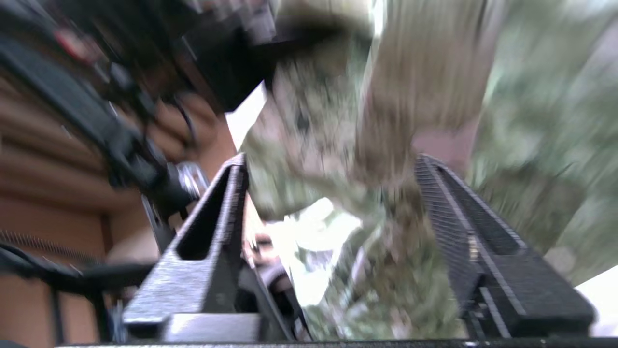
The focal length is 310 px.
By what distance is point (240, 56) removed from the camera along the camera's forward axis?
0.207m

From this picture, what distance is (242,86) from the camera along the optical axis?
0.690 feet

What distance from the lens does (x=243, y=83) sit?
21.0 cm
